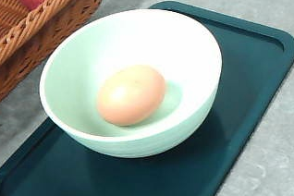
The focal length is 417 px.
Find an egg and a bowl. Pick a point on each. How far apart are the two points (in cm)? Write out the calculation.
Egg: pixel (130, 95), depth: about 32.6 cm
Bowl: pixel (167, 42), depth: about 34.5 cm
Gap in the image plane: about 5.4 cm
Depth gap = 34.5 - 32.6 = 1.9 cm
Straight-line distance = sqrt(gap in the image plane^2 + depth gap^2) = sqrt(5.4^2 + 1.9^2) = 5.7 cm
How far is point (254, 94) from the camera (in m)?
0.357
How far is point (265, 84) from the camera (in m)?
0.359
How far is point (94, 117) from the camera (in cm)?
33.6
